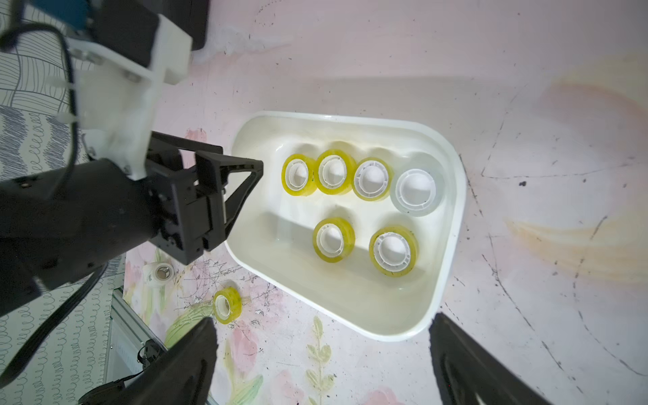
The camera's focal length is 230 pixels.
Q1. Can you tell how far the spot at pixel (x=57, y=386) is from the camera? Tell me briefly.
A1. The spot at pixel (x=57, y=386) sits 54.4 cm from the camera.

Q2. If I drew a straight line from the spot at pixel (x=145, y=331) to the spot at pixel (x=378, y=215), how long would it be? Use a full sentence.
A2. The 3D distance between the spot at pixel (x=145, y=331) and the spot at pixel (x=378, y=215) comes to 59.6 cm.

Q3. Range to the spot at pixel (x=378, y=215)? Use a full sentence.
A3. The spot at pixel (x=378, y=215) is at a depth of 24.7 cm.

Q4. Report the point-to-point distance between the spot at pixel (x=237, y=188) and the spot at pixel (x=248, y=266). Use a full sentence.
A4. The distance of the spot at pixel (x=237, y=188) from the spot at pixel (x=248, y=266) is about 9.2 cm.

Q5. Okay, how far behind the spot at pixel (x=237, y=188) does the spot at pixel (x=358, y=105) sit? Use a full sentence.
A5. The depth of the spot at pixel (x=358, y=105) exceeds that of the spot at pixel (x=237, y=188) by 4.7 cm.

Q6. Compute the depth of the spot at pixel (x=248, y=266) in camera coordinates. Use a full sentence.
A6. Measured from the camera, the spot at pixel (x=248, y=266) is 25.7 cm away.

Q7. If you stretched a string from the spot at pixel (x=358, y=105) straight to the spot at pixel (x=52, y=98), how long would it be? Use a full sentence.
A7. As the crow flies, the spot at pixel (x=358, y=105) to the spot at pixel (x=52, y=98) is 60.6 cm.

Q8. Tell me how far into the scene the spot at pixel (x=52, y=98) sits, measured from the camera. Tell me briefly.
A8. The spot at pixel (x=52, y=98) sits 44.5 cm from the camera.

